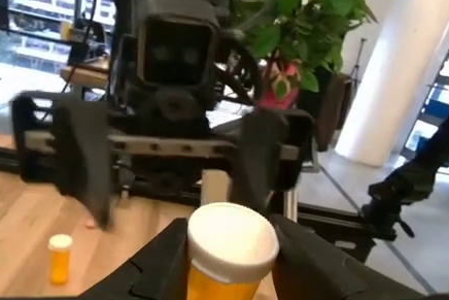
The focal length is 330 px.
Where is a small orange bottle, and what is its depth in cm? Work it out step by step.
Location: (60, 258)
Endpoints: (60, 234), (60, 285)
Size in the image = 285 − 234 = 51 px
Real size ≈ 6.7 cm
Depth = focal length × real size ÷ size in the image = 330 × 6.7 ÷ 51 = 43.4 cm
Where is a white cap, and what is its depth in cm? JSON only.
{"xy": [232, 238], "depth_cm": 9.4}
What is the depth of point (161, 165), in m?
0.225
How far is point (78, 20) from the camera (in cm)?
367.5
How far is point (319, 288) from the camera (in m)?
0.070
